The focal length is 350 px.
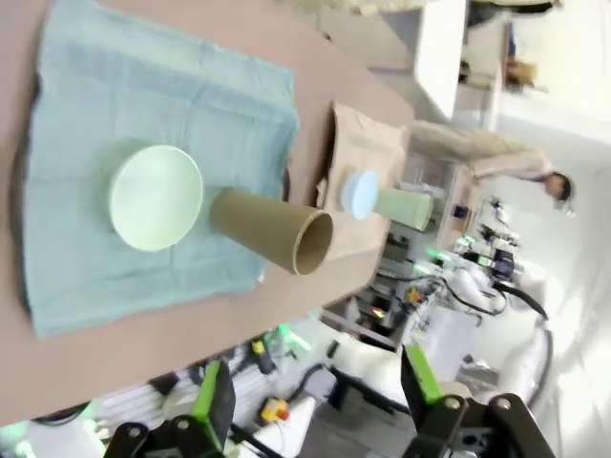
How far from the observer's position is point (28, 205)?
0.270 meters

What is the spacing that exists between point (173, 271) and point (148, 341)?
124 millimetres

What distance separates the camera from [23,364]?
30.3cm

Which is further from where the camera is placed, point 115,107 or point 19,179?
point 115,107

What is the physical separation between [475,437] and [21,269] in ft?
1.323

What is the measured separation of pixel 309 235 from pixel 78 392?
404 millimetres

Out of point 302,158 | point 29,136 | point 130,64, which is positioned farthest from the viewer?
point 302,158

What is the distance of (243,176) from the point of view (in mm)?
527

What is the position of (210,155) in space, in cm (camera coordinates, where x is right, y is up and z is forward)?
(-12.5, 11.2, 46.0)

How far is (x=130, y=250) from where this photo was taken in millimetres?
401

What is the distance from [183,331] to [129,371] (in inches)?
4.64

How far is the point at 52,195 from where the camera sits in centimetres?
29.3

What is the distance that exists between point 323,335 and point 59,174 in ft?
2.921

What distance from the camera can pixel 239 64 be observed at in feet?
1.434

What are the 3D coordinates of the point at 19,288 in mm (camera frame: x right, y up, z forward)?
(-305, -57, 284)

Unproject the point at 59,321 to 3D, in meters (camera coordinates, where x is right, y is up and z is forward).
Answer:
(-0.284, -0.100, 0.330)

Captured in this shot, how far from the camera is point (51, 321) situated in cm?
31.9

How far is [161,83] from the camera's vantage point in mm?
353

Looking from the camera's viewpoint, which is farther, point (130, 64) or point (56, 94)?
point (130, 64)

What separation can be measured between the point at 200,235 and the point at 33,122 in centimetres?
28.2

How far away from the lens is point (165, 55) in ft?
1.125

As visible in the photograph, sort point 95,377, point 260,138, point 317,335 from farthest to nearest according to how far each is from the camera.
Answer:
point 317,335 → point 260,138 → point 95,377

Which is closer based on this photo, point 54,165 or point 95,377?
point 54,165
